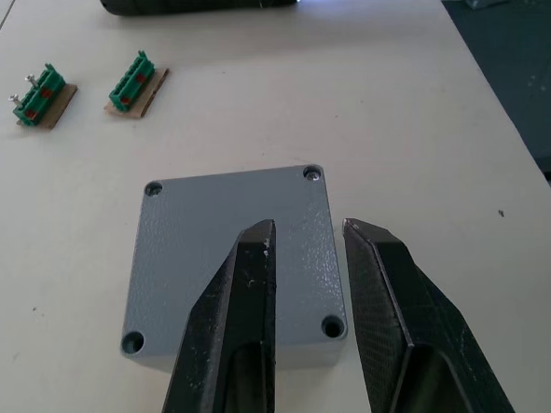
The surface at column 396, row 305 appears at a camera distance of 6.3 cm.
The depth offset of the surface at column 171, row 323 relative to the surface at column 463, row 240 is -6.9 cm.
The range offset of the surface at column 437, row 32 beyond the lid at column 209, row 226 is 14.0 cm.
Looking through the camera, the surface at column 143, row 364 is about 13.3 cm away.
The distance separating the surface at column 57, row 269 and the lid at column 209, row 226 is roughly 12.3 cm.
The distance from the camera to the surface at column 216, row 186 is 15.5 cm.
